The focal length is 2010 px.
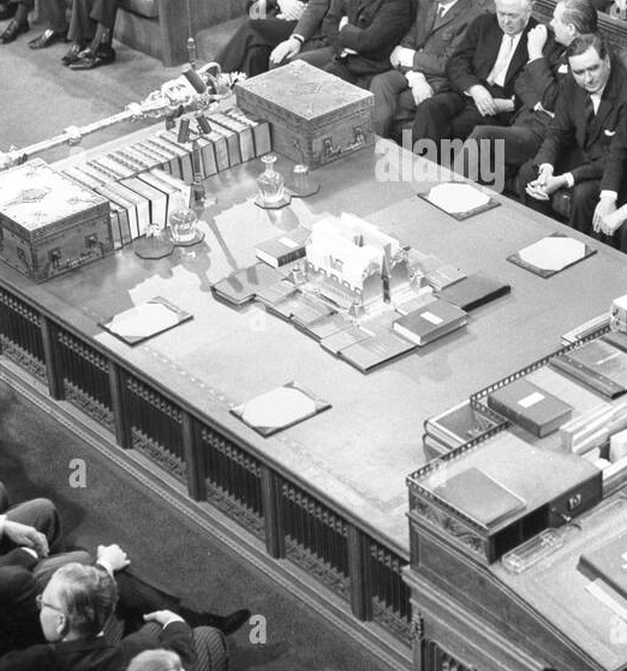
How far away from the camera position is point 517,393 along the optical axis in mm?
5046

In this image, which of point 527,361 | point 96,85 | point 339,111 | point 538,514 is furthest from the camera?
point 96,85

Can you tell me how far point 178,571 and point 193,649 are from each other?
2.85ft

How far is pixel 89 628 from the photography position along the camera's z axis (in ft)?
14.8

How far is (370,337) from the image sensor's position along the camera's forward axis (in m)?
5.69

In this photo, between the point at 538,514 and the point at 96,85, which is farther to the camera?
the point at 96,85

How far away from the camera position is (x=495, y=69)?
287 inches

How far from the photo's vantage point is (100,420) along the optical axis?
6.26 metres

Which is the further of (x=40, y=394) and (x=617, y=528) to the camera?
(x=40, y=394)

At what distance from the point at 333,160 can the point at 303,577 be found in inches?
64.5

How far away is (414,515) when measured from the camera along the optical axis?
187 inches

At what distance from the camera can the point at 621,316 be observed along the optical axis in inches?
211

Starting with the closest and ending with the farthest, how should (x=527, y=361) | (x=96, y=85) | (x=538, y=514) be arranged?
1. (x=538, y=514)
2. (x=527, y=361)
3. (x=96, y=85)

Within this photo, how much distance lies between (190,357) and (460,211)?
1063 mm

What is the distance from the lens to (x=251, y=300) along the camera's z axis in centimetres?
592

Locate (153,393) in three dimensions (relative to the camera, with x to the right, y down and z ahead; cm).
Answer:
(-46, 17, 587)

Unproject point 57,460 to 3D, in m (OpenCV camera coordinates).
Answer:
(-0.79, 0.38, 6.27)

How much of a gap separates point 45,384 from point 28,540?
129cm

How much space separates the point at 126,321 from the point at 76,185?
0.62 m

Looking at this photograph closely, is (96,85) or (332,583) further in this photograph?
(96,85)

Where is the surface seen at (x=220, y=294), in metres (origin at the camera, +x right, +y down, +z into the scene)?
(-0.27, -0.12, 5.97)

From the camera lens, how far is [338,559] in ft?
17.9

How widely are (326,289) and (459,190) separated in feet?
2.40
